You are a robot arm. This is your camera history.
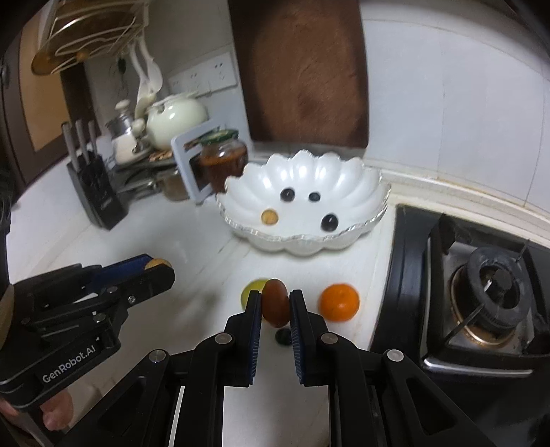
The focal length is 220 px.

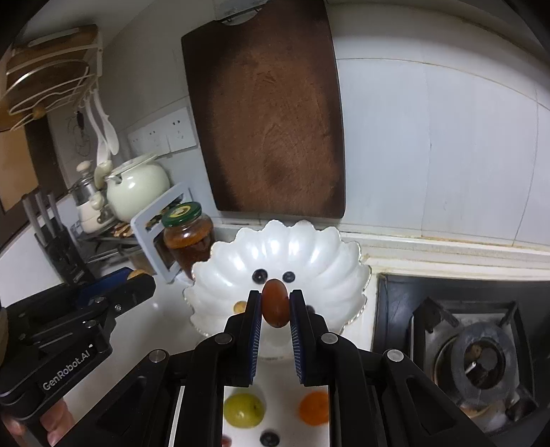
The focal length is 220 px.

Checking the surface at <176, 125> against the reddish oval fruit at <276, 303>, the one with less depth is the reddish oval fruit at <276, 303>.
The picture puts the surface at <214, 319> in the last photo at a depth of 0.298 metres.
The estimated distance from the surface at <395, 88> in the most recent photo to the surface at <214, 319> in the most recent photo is 0.444 metres.
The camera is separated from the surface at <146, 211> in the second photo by 0.366 metres.
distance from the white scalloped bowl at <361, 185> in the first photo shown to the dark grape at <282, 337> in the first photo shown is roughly 0.303 metres
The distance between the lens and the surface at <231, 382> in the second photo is 0.062 metres.
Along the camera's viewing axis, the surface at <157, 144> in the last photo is 0.460 metres out.
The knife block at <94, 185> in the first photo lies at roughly 0.424 metres from the camera.
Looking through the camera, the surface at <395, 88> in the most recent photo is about 0.245 metres away.
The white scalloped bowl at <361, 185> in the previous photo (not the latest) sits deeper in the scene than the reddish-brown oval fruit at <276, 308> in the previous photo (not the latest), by 0.274 metres.
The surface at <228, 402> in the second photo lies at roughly 0.178 metres from the camera.
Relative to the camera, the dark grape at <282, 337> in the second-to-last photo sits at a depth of 0.208 metres.
